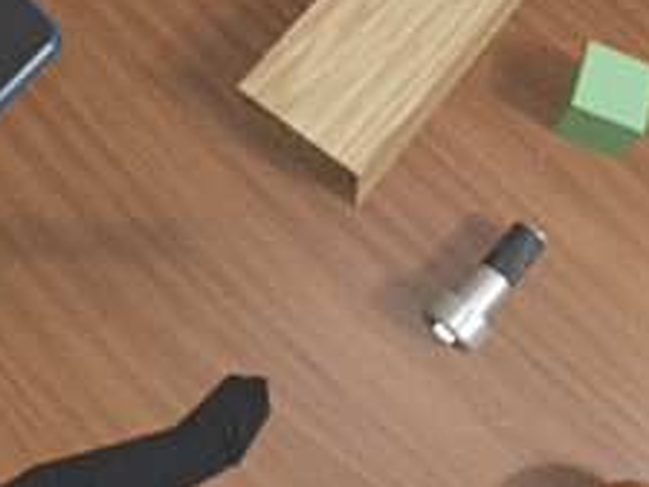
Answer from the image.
Tell me how far into the scene the block at (398, 30) sits, measured from the camera. In centimetres, please. Leave out the unit.
24.6

Can you measure the cube at (604, 100) to the bolt at (482, 288) in centimetres? Leave out the unit.
8.6

how far is it the block at (398, 30) to point (615, 33)
In centimetres, please. Leave out the unit.
11.4

How much more distant than the cube at (604, 100) is point (615, 33) in centimetres? Leave out the unit.
3.9

Depth estimate for the bolt at (482, 288), please. In centimetres, please. Leave out the unit.
24.6

Give me the depth of point (227, 123). In centimetres, please. Leave out the unit.
28.3

How far away from the viewer does point (268, 253) sit in centimetres? Leave out the unit.
27.1

